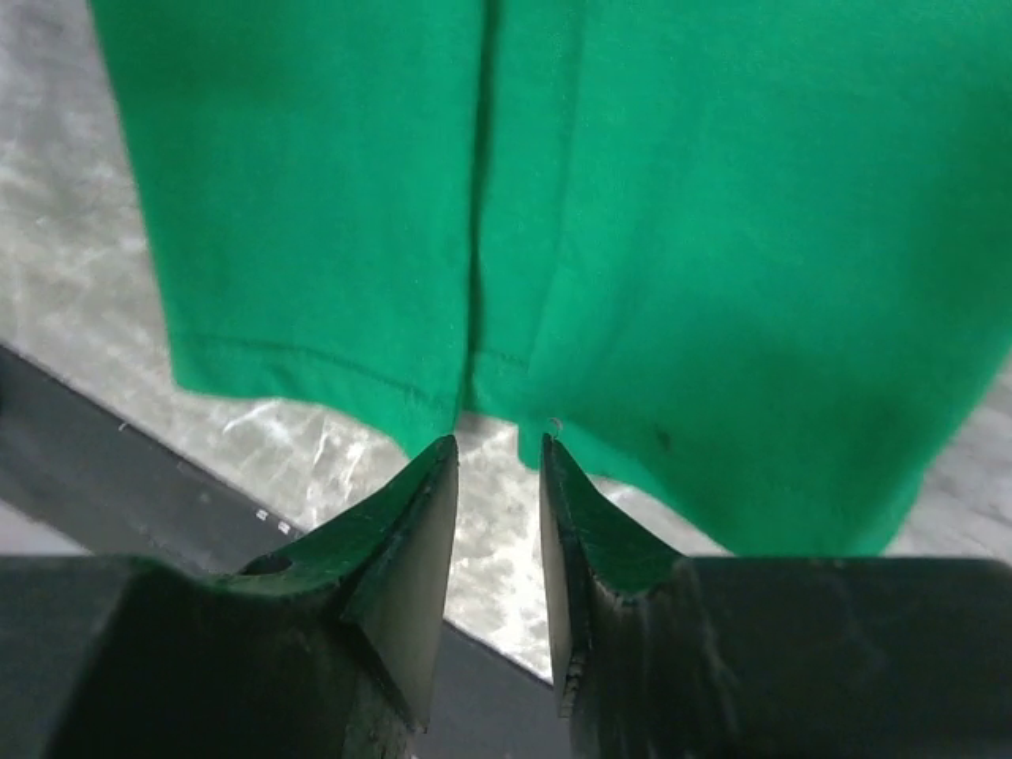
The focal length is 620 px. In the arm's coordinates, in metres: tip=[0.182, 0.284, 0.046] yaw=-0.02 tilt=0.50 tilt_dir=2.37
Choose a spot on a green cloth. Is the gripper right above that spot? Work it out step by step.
Green cloth: at (701, 233)
Spot straight below the gripper: (537, 394)
Offset right in the picture ≈ 0.037 m
Offset up in the picture ≈ 0.049 m
Picture right, in the arm's axes = (cos(yaw), sin(yaw)) = (cos(-0.02), sin(-0.02)) = (1.000, -0.020)
Picture up, in the arm's axes = (-sin(yaw), cos(yaw)) = (0.020, 1.000)
Move = offset right × picture right + offset up × picture up = 0.037 × (1.000, -0.020) + 0.049 × (0.020, 1.000) = (0.038, 0.048) m
Goal = tip + move = (0.182, 0.284) + (0.038, 0.048) = (0.220, 0.332) m
Distance to move = √(0.038² + 0.048²) = 0.061 m
Lined up (within 0.02 m)? 0.061 ≥ 0.02, so no
